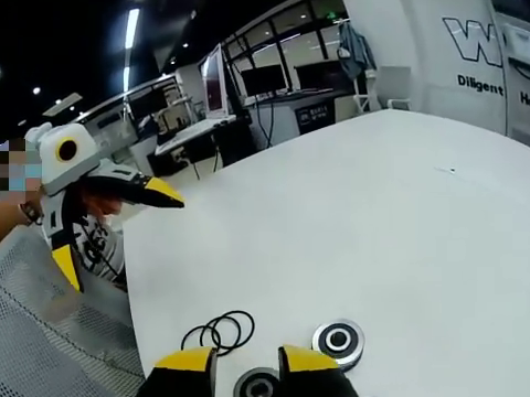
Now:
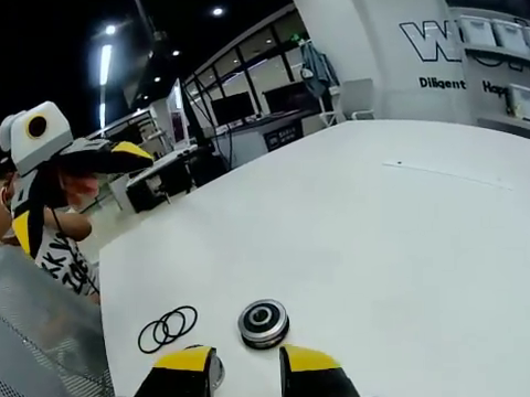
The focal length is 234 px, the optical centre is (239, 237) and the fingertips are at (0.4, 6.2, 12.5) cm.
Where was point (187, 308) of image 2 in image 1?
[239, 313]
